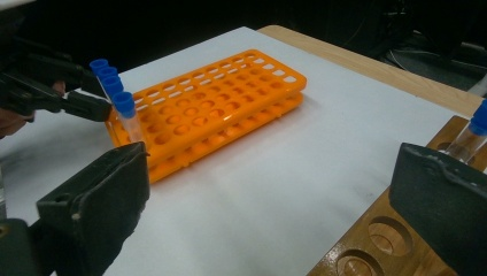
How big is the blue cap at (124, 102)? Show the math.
Actual size ≈ 2.0 cm
Edge pixels: (124, 92), (124, 116)
Apparent size = 116 - 92 = 24 px
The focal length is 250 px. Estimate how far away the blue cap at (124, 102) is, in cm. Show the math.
Depth = focal length × actual size / apparent size = 250 × 2.0 / 24 = 20.8 cm
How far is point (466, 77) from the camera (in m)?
1.477
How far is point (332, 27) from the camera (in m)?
1.455
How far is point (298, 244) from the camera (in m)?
0.223
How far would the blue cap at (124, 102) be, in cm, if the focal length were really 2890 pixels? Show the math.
Depth = focal length × actual size / apparent size = 2890 × 2.0 / 24 = 240.8 cm
